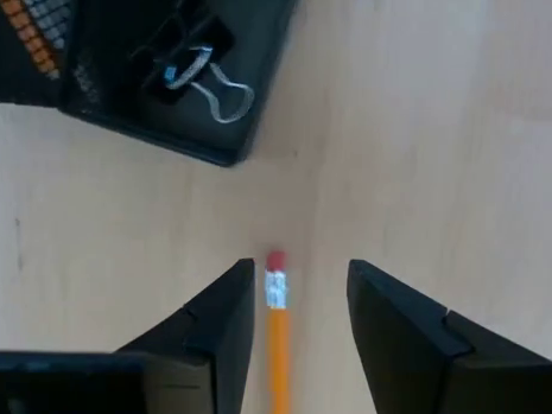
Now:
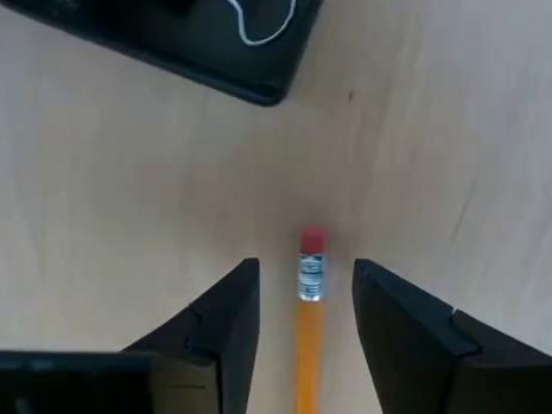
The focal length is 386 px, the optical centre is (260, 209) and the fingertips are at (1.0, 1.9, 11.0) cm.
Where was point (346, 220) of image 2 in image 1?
[298, 243]
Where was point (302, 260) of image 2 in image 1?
[269, 274]
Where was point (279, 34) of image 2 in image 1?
[244, 114]
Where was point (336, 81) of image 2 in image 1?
[283, 144]
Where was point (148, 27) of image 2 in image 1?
[149, 115]
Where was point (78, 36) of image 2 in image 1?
[97, 125]
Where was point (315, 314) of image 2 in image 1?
[282, 321]
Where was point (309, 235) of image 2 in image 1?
[272, 255]
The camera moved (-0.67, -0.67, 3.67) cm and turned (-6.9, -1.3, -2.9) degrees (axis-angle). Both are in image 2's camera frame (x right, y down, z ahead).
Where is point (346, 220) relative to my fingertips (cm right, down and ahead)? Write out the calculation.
Match in image 1: (298, 243)
Lens distortion: small
Without the rotation = (298, 243) rotated by (6.9, 1.3, 2.9) degrees = (306, 199)
Parallax in x = 306 - 346 = -40 px
Pixels from centre = 306 - 260 = 46 px
Depth = (focal length * move right - pixels from centre * move ahead) / parallax = (386 * (-0.67) - 46 * 3.67) / (-40) = (-258.62 - 168.82) / (-40) = -427.44 / (-40) = 10.7 cm
Right of the camera = (x - centre x) * depth / focal length = (346 - 260) * 10.7 / 386 = 2.4 cm
Down from the camera = (y - centre y) * depth / focal length = (220 - 209) * 10.7 / 386 = 0.3 cm
From the fingertips = (right, down, depth) - fingertips = (2.4, 0.3, 10.7) - (1.0, 1.9, 11.0) = (1.4, -1.6, -0.3) cm
Between the fingers? maybe
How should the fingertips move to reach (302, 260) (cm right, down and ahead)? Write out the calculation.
Match in image 1: (269, 274)
Lens distortion: small
Without the rotation = (269, 274) rotated by (6.9, 1.3, 2.9) degrees = (276, 228)
Parallax in y = 228 - 260 = -32 px
Pixels from centre = 228 - 209 = 19 px
Depth = (focal length * move down - pixels from centre * move ahead) / parallax = (386 * (-0.67) - 19 * 3.67) / (-32) = (-258.62 - 69.73) / (-32) = -328.35 / (-32) = 10.3 cm
Right of the camera = (x - centre x) * depth / focal length = (302 - 260) * 10.3 / 386 = 1.1 cm
Down from the camera = (y - centre y) * depth / focal length = (260 - 209) * 10.3 / 386 = 1.4 cm
From the fingertips = (right, down, depth) - fingertips = (1.1, 1.4, 10.3) - (1.0, 1.9, 11.0) = (0.1, -0.5, -0.7) cm
Between the fingers? yes
